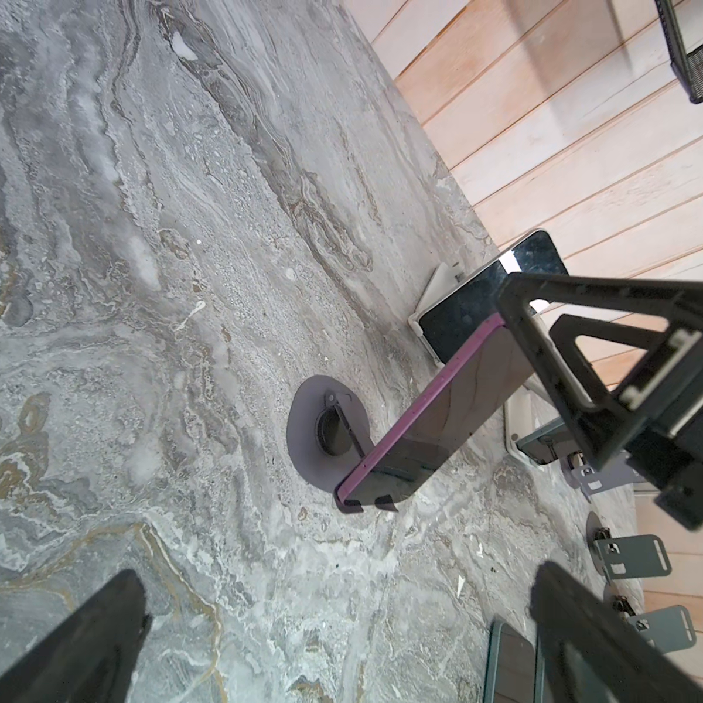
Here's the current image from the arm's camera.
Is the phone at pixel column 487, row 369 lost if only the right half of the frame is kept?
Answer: No
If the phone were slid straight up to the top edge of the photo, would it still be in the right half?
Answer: Yes
